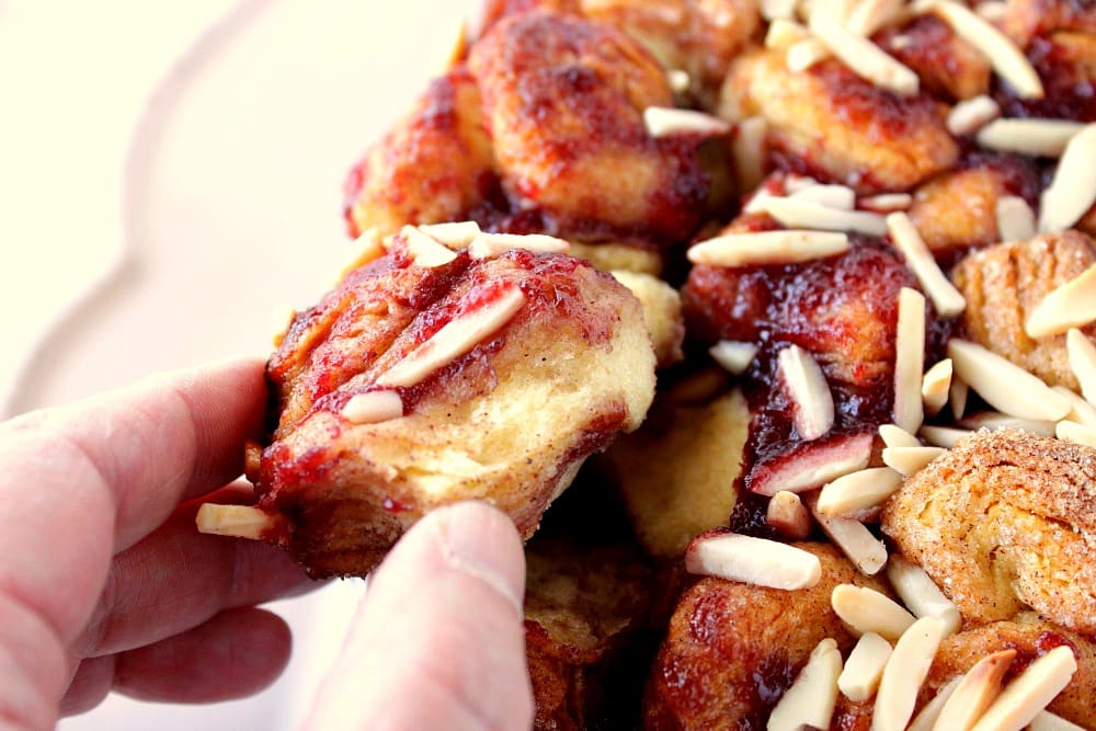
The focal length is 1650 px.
the sliced almond at pixel (454, 340)_width - 4 millimeters
the sliced almond at pixel (454, 340) camera range - 191 millimeters
the sliced almond at pixel (454, 340) maximum length - 19 millimeters
the toasted almond sliver at pixel (768, 248) measured width - 4 millimeters
the toasted almond sliver at pixel (768, 248) z-depth - 224 millimeters
